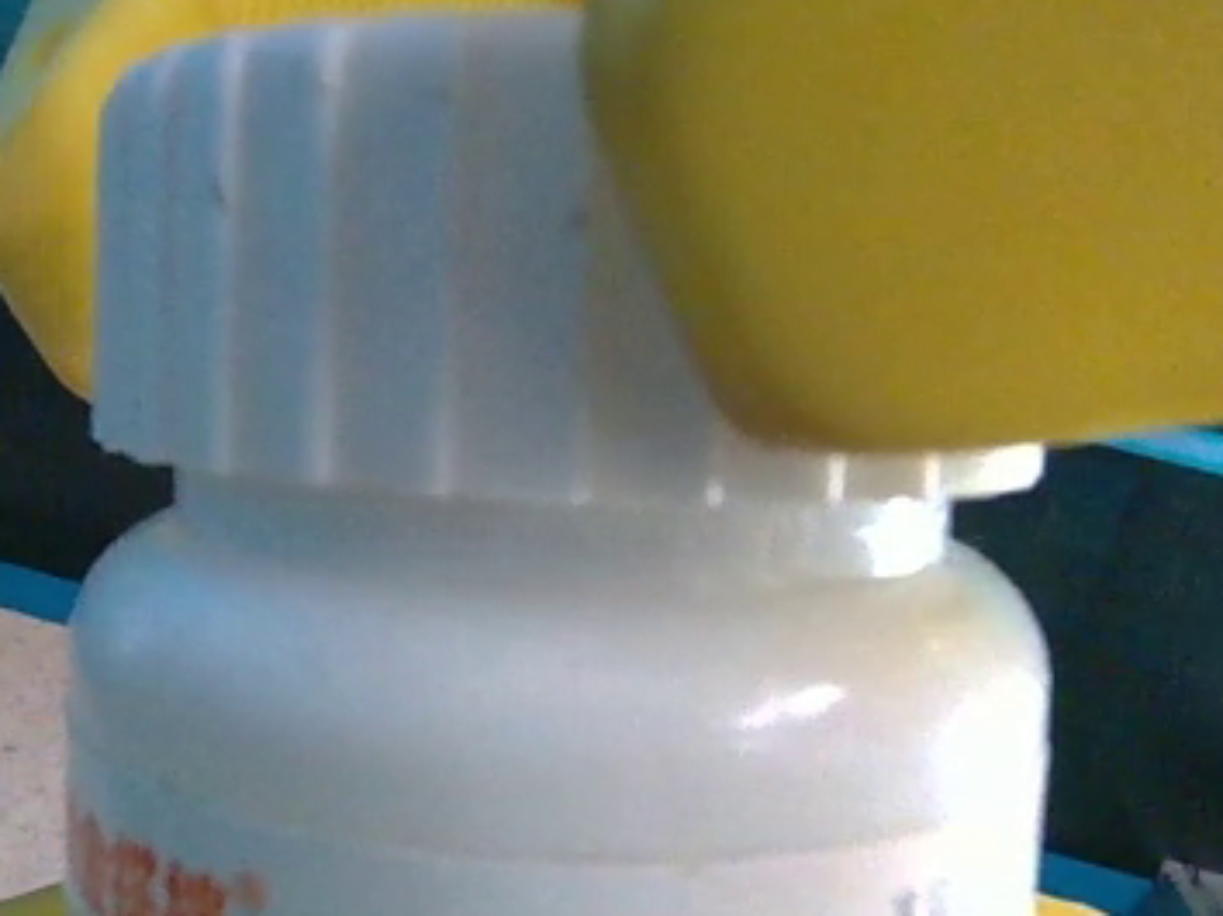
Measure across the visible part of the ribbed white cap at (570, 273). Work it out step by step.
Real size ≈ 1.5 cm
Edge pixels: (566, 500), (576, 13)
Size in pixels = √((576 − 566)² + (500 − 13)²) = 487 px
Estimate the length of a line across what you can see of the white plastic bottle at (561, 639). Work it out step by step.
Real size ≈ 3.6 cm
Edge pixels: (74, 639), (1038, 639)
Size in pixels = 1038 − 74 = 964 px
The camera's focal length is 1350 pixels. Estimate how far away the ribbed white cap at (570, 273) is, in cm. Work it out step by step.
Depth = focal length × real size / size in pixels = 1350 × 1.5 / 487 = 4.2 cm
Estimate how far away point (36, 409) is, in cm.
70.3
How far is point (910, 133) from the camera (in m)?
0.034
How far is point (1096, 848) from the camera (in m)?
0.664
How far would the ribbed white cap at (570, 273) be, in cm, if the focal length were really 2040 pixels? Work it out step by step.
Depth = focal length × real size / size in pixels = 2040 × 1.5 / 487 = 6.3 cm
